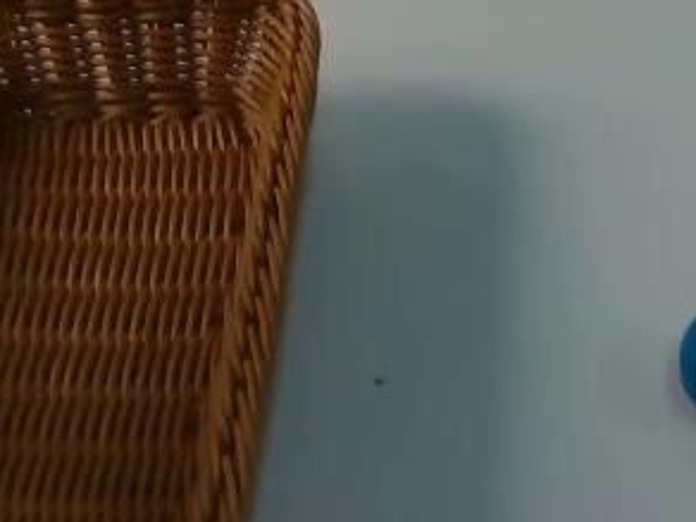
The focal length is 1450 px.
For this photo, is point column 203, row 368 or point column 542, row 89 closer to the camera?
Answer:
point column 203, row 368
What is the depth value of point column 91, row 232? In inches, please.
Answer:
23.2
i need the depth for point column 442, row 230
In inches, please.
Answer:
23.0
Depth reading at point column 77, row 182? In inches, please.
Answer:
23.9
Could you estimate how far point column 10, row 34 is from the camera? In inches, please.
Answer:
24.0
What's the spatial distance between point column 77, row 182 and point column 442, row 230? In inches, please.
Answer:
5.9
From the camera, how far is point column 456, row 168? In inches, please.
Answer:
23.7
